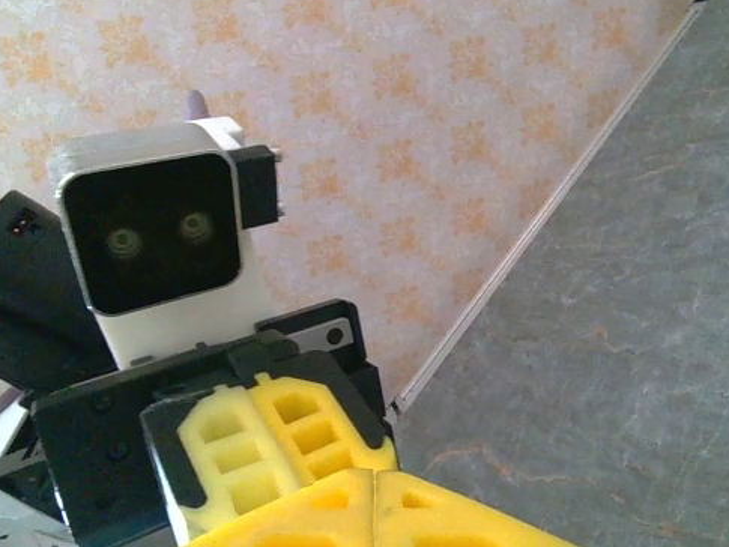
camera to the spot at (33, 38) distance pls
[A] 101.8 cm
[B] 58.4 cm
B
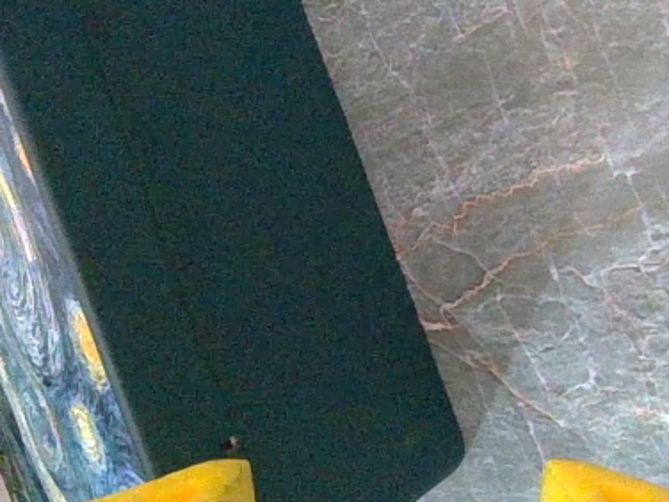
camera to the spot at (287, 301) distance pls
[A] 8.7 cm
[B] 15.2 cm
B
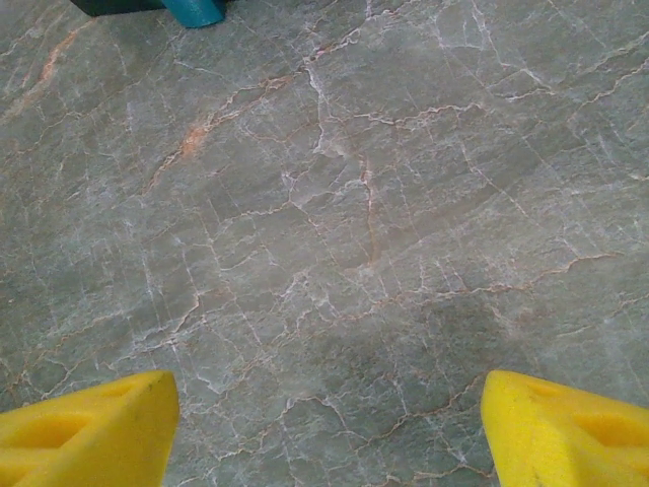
camera to the spot at (21, 44) distance pls
[A] 14.9 cm
[B] 23.1 cm
B
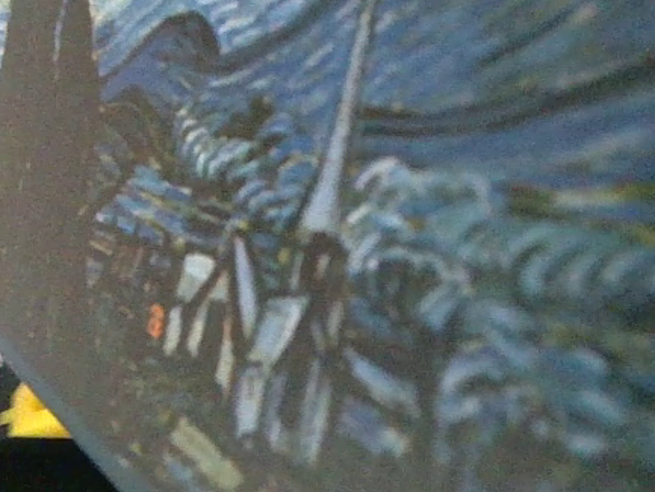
camera to the spot at (5, 451) distance pls
[A] 16.3 cm
[B] 49.3 cm
[C] 28.3 cm
A
